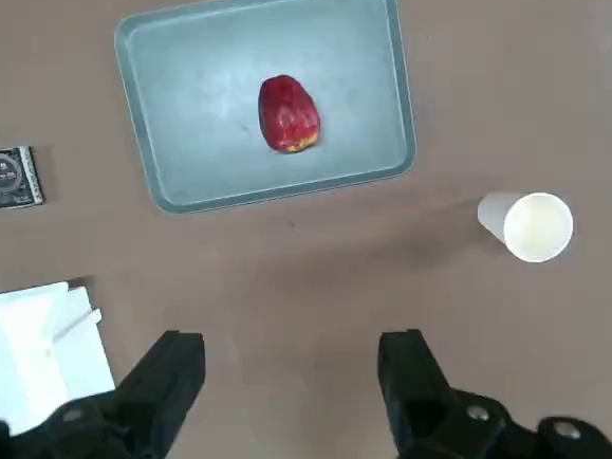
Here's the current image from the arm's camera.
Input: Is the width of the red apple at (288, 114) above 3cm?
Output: yes
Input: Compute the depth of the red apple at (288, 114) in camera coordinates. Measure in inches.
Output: 18.0in
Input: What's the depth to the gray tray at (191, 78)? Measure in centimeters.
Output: 51.5cm
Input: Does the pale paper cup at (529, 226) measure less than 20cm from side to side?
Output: yes
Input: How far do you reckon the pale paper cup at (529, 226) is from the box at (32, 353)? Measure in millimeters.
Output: 665mm
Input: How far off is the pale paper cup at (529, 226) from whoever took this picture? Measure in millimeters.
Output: 448mm
